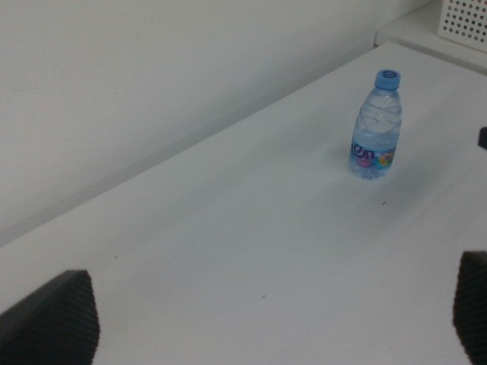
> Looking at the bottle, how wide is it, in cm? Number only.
6
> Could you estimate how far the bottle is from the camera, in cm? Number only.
64
